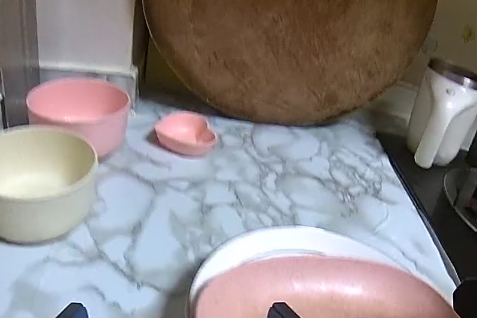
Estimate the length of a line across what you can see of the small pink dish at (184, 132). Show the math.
Physical size ≈ 7.4 cm
Opposite edges: (154, 126), (216, 140)
Apparent size = √((216 - 154)² + (140 - 126)²) = 64 px
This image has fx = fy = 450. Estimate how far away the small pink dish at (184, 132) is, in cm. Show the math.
Depth = focal length × physical size / apparent size = 450 × 7.4 / 64 = 52.0 cm
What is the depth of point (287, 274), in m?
0.316
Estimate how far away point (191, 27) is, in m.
0.502
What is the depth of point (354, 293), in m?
0.317
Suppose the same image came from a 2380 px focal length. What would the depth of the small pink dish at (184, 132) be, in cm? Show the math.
Depth = focal length × physical size / apparent size = 2380 × 7.4 / 64 = 275.2 cm
